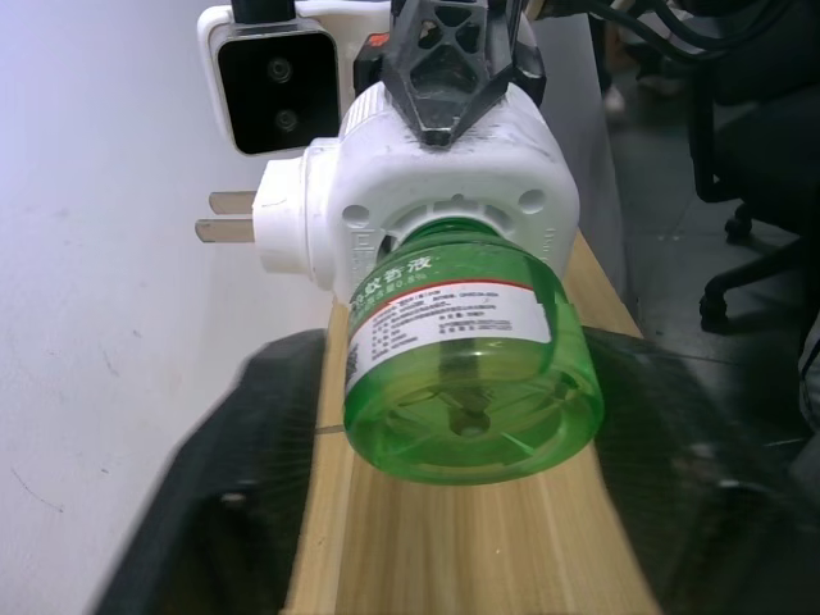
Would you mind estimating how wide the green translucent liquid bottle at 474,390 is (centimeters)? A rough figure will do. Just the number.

4

